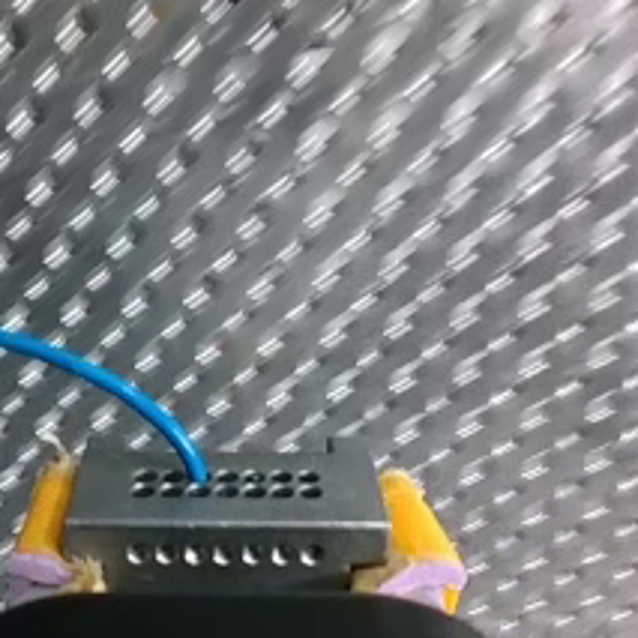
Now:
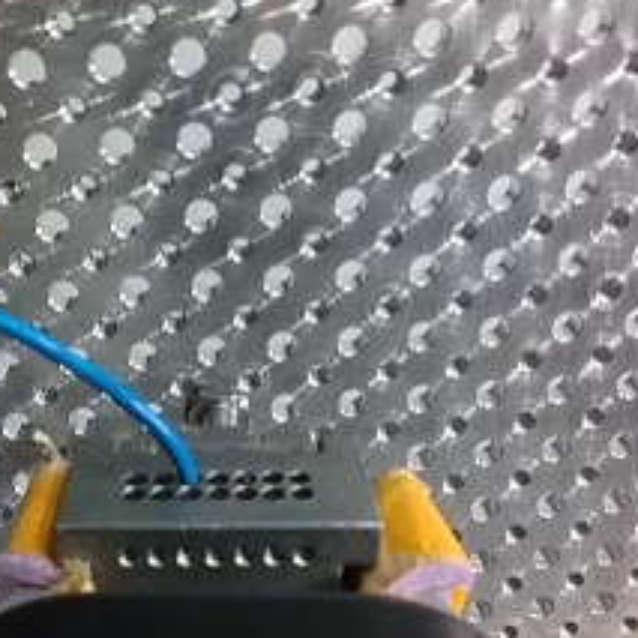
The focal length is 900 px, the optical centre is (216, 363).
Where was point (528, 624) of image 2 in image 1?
out of view
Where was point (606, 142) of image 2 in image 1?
out of view
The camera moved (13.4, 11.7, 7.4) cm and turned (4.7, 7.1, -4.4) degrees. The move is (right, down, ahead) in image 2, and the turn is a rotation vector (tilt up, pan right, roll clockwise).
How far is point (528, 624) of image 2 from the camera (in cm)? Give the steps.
In image 1: out of view, so can't triangulate
Depth ~ 30.1 cm
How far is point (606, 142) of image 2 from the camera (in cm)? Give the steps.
In image 1: out of view, so can't triangulate
Depth ~ 23.4 cm
